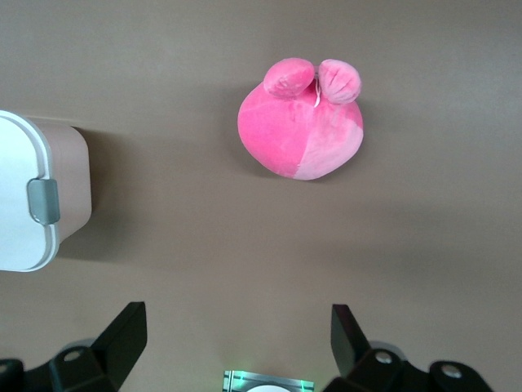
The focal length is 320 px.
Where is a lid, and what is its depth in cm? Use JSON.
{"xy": [29, 241], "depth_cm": 45.4}
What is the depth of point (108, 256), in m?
0.624
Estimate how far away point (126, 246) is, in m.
0.616
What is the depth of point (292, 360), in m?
0.658
